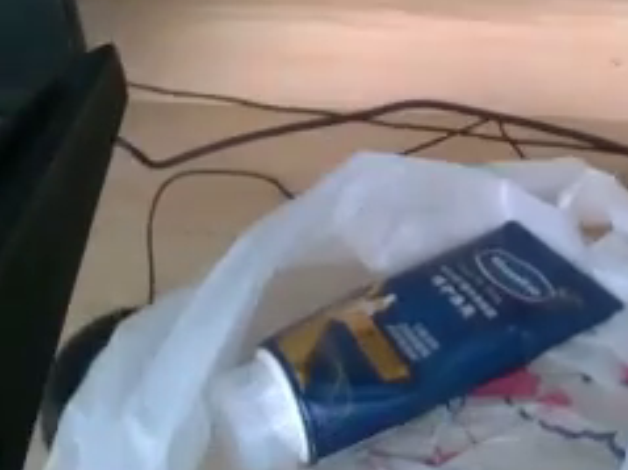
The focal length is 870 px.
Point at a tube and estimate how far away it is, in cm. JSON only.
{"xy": [432, 329], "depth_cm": 41.8}
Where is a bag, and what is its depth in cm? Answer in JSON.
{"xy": [490, 468], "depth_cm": 38.2}
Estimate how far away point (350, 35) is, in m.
0.645
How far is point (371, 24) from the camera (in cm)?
63.3
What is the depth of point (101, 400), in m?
0.379
